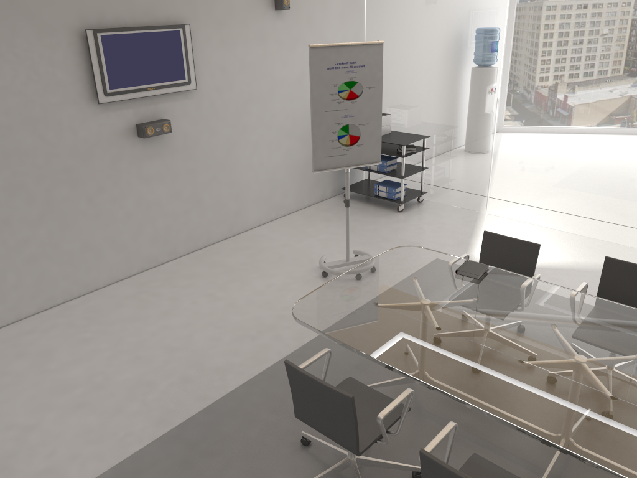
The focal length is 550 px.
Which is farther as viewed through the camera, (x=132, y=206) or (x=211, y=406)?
(x=132, y=206)

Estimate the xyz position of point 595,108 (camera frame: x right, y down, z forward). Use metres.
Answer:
(2.76, -1.30, 5.51)

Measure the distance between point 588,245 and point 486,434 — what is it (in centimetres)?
325

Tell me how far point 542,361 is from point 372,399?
890 millimetres

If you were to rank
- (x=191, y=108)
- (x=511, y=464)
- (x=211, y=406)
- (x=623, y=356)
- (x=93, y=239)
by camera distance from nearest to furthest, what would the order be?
(x=623, y=356) < (x=511, y=464) < (x=211, y=406) < (x=93, y=239) < (x=191, y=108)

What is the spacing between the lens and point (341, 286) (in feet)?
11.6

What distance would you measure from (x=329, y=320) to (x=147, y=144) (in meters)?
2.92

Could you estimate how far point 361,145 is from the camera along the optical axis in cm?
490

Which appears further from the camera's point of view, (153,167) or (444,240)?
(444,240)

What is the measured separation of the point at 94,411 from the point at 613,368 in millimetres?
3059

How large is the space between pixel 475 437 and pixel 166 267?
3441 mm

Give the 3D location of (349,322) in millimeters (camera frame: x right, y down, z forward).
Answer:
(178, 474, 3127)

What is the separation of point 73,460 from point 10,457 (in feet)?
1.27

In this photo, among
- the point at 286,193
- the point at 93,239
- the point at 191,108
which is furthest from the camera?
the point at 286,193

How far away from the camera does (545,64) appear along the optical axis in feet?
18.7

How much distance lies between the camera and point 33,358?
13.6 feet

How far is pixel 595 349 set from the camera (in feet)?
9.29

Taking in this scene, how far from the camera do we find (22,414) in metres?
3.56

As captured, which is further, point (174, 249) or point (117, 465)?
point (174, 249)

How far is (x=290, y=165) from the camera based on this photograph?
664cm

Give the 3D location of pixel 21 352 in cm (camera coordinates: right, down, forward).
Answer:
(-227, 87, 421)

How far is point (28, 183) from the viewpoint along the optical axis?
14.6 ft

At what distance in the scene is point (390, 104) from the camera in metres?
7.12
